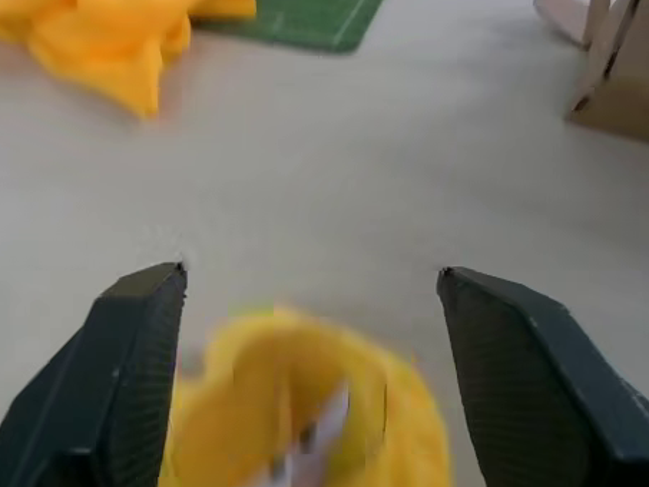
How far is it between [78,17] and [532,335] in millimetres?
364

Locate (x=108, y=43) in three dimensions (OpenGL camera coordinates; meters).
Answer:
(-0.138, 0.128, -0.350)

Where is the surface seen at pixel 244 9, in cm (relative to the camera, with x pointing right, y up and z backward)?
(-6.1, 17.7, -42.2)

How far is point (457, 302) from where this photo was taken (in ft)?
0.328

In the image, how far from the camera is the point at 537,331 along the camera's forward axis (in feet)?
0.238

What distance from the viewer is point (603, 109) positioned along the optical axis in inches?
13.05

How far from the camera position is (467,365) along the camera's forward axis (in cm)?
9.5

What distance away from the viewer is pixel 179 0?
37.7 cm

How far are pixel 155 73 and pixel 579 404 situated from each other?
0.323 metres

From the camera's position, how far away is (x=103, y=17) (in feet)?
1.136

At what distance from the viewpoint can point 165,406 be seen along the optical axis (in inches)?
3.12

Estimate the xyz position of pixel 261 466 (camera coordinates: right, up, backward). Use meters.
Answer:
(-0.018, -0.065, -0.163)

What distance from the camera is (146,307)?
0.073 m

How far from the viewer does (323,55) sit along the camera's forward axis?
0.402 metres
